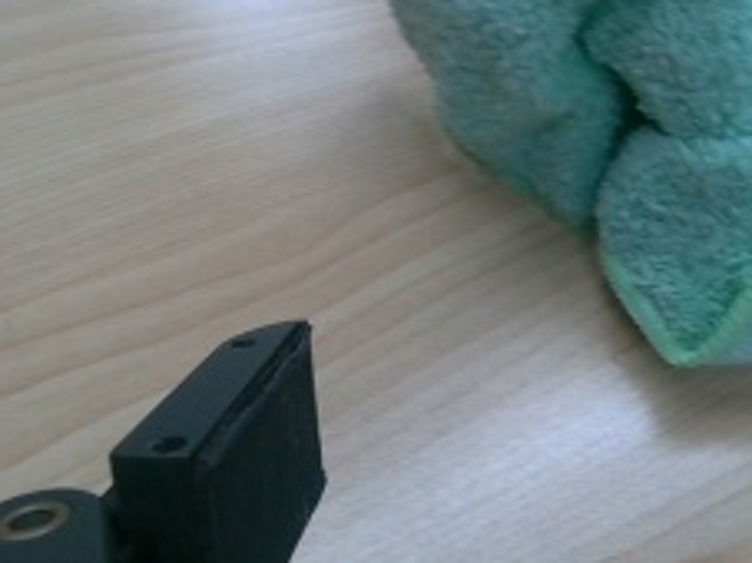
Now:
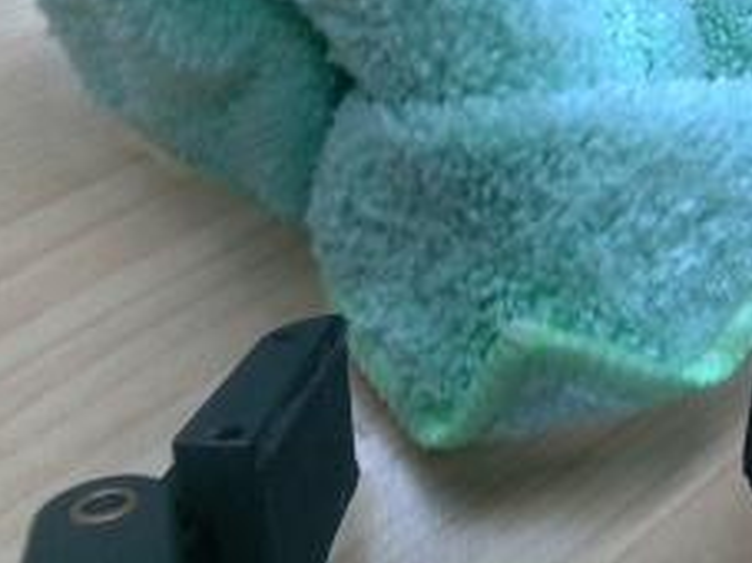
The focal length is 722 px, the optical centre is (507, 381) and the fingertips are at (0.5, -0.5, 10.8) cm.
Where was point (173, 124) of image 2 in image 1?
[500, 145]
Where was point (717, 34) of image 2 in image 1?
out of view
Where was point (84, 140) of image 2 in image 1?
[416, 154]
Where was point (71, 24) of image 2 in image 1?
[463, 79]
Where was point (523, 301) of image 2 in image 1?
out of view
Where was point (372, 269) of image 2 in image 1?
[648, 246]
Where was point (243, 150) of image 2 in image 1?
[545, 165]
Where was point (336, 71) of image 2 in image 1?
[633, 116]
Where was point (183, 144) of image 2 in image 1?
[499, 159]
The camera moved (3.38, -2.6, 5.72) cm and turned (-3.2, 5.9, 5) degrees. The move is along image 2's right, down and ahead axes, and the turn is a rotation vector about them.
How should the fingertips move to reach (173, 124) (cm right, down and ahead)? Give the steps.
In image 1: (500, 145)
Lens distortion: small
Corrected for the turn = (500, 145) rotated by (3.2, -5.9, -5) degrees = (401, 102)
Parallax in x = 401 - 173 = 228 px
Pixels from centre = 401 - 507 = -106 px
Depth = (focal length · move right - pixels from centre · move ahead) / parallax = (722 · 3.38 - (-106) · 5.72) / 228 = (2440.36 - (-606.32)) / 228 = 3046.68 / 228 = 13.4 cm
Right of the camera = (x - centre x) · depth / focal length = (173 - 507) · 13.4 / 722 = -6.2 cm
Down from the camera = (y - centre y) · depth / focal length = (124 - 381) · 13.4 / 722 = -4.8 cm
Offset = (right, down, depth) - fingertips = (-6.2, -4.8, 13.4) - (0.5, -0.5, 10.8) = (-6.7, -4.3, 2.6) cm
Is that point where the fingertips would close? no
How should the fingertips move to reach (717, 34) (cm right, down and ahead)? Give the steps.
In image 1: out of view, so can't triangulate
Depth ≈ 13.1 cm
Right of the camera = (x - centre x) · depth / focal length = (717 - 507) · 13.1 / 722 = 3.8 cm
Down from the camera = (y - centre y) · depth / focal length = (34 - 381) · 13.1 / 722 = -6.3 cm
Offset = (right, down, depth) - fingertips = (3.8, -6.3, 13.1) - (0.5, -0.5, 10.8) = (3.3, -5.8, 2.3) cm
Is that point where the fingertips would close? no
